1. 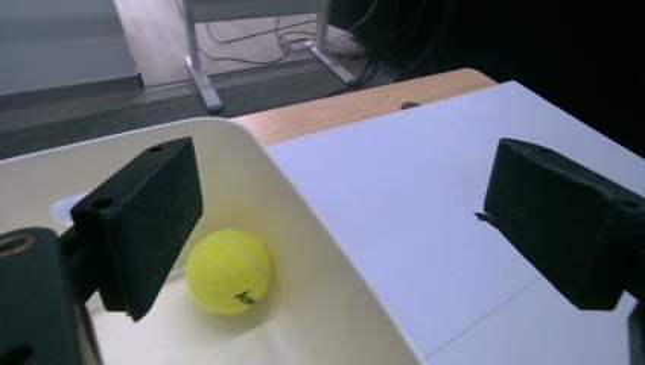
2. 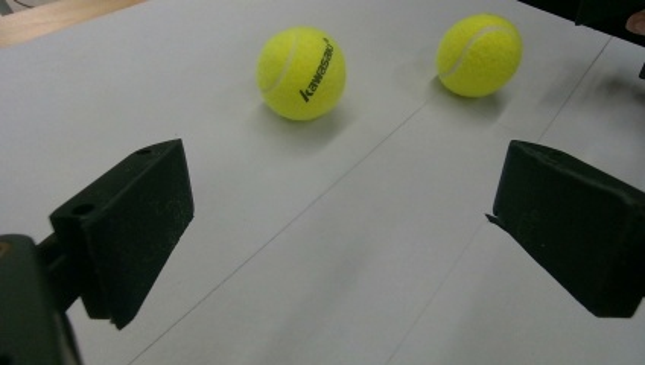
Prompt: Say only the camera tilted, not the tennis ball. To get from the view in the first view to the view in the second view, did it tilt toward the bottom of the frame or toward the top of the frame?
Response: toward the bottom of the frame

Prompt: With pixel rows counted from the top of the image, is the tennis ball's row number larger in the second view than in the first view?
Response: no

